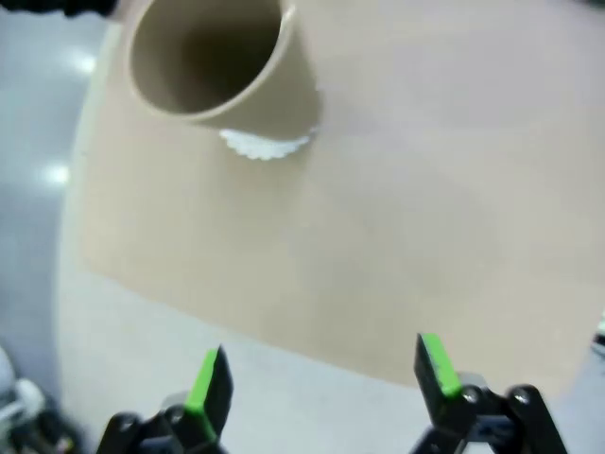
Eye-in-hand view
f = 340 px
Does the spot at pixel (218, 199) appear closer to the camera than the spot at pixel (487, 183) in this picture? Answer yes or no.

no

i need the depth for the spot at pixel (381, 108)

27.0 centimeters

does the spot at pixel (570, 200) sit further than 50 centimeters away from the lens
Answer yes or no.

no

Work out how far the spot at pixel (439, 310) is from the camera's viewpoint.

27.8 centimeters

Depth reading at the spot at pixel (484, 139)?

25.5 centimeters

